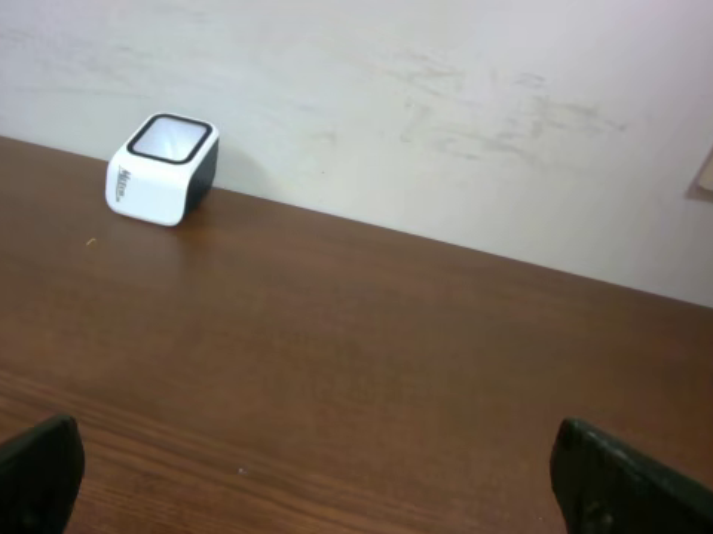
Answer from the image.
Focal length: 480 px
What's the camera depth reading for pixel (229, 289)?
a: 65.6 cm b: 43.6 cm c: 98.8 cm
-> b
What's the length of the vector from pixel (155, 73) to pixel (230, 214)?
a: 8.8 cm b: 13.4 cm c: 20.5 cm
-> c
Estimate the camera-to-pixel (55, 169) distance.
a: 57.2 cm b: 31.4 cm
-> a
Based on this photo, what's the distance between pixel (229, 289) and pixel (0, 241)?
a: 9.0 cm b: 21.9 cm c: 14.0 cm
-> b
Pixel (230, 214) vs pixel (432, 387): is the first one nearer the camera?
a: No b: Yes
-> a
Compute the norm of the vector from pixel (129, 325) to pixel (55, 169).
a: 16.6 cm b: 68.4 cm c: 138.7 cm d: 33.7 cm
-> d
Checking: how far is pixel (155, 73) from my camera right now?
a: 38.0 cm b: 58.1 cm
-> b
